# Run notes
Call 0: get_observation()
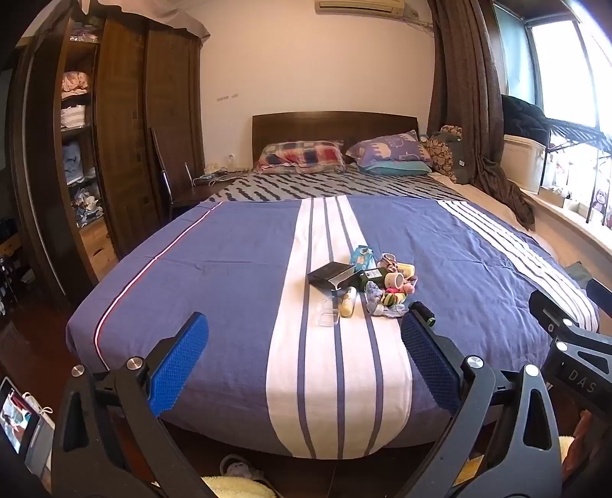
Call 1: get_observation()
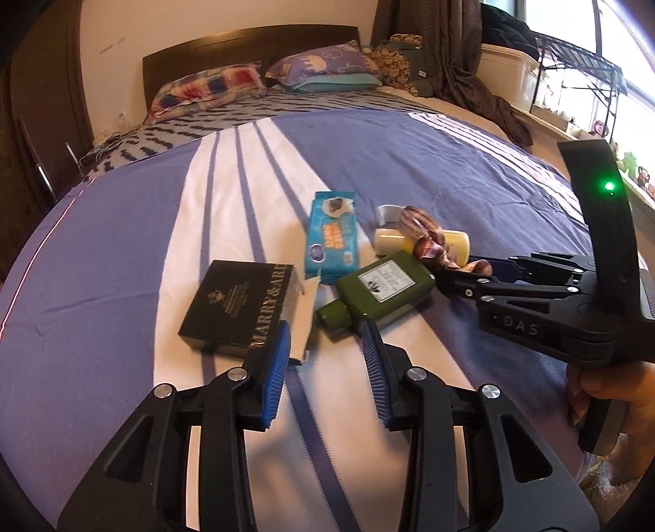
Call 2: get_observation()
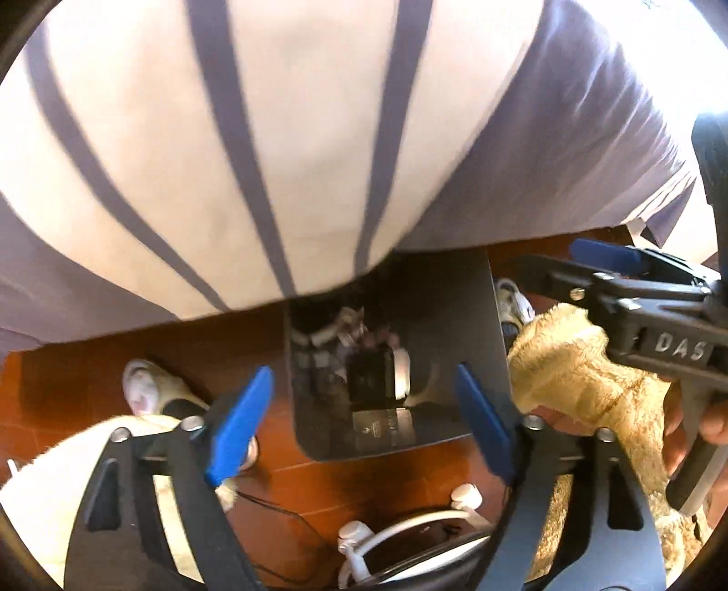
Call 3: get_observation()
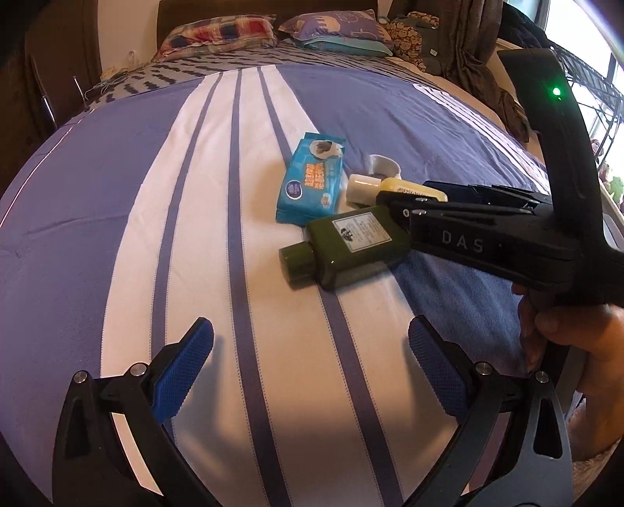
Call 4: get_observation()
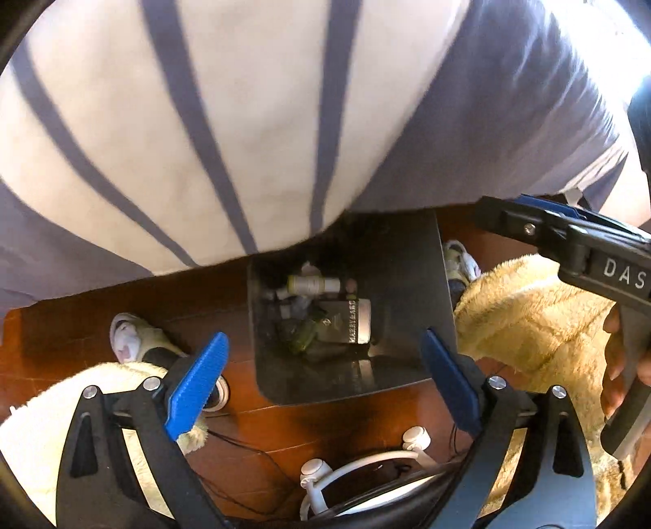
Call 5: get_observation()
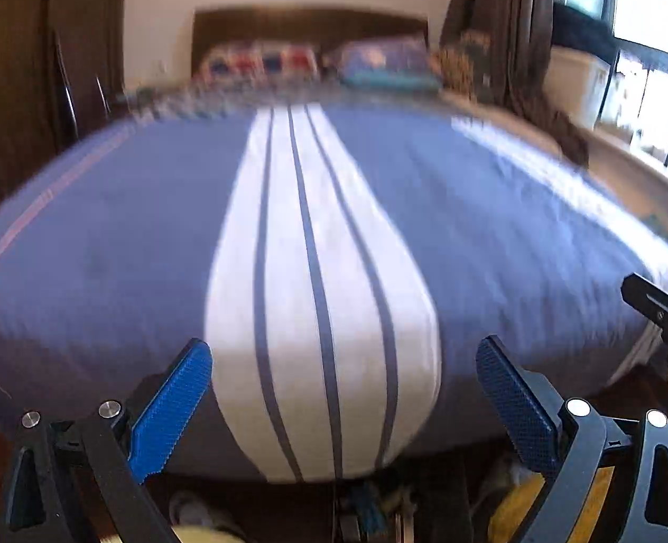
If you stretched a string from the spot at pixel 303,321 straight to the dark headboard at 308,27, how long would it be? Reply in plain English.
The direct distance between the spot at pixel 303,321 and the dark headboard at 308,27 works out to 1.93m.

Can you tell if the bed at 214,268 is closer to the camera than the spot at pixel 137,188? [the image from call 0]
Yes

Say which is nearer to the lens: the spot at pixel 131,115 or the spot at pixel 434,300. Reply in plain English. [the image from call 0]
Comparing how far the spot at pixel 131,115 and the spot at pixel 434,300 are from the camera, the nearer is the spot at pixel 434,300.

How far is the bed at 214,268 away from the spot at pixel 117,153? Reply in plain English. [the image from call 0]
distance from the bed at 214,268 to the spot at pixel 117,153 is roughly 1.23m

